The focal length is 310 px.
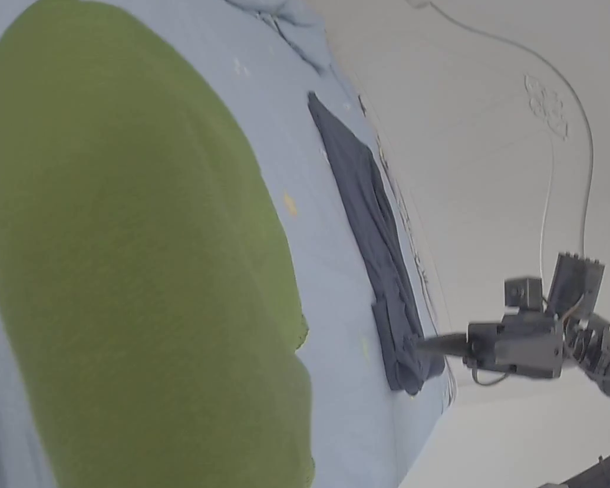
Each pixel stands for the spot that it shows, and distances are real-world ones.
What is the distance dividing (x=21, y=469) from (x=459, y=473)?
2.468ft

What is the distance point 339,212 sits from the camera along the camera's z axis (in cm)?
55.2

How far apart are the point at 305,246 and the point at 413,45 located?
3.451ft

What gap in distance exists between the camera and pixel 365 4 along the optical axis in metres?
1.166

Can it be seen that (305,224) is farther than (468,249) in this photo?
No

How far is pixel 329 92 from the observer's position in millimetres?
842

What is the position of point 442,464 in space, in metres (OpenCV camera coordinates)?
(0.331, 0.459, 0.567)

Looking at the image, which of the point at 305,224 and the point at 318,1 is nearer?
the point at 305,224

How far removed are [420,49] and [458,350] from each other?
43.70 inches

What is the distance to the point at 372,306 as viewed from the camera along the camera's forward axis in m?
0.521

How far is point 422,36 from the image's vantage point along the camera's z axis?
3.351ft

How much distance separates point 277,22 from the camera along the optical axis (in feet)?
2.340

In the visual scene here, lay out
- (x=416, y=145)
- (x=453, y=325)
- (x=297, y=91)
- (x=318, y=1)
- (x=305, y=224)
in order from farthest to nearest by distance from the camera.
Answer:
(x=318, y=1) > (x=416, y=145) > (x=453, y=325) > (x=297, y=91) > (x=305, y=224)

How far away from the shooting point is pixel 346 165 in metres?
0.653

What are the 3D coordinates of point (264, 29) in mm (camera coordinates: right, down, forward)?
(-66, -516, 655)

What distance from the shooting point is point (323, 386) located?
1.109ft

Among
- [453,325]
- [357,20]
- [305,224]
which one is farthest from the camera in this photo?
[357,20]

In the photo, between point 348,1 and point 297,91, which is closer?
point 297,91

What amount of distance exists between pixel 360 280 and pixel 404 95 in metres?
0.824

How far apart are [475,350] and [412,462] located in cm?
37.1

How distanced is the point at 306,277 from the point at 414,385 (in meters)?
0.279

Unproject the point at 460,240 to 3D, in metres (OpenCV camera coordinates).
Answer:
(0.462, -0.014, 0.902)

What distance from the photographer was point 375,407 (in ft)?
1.425
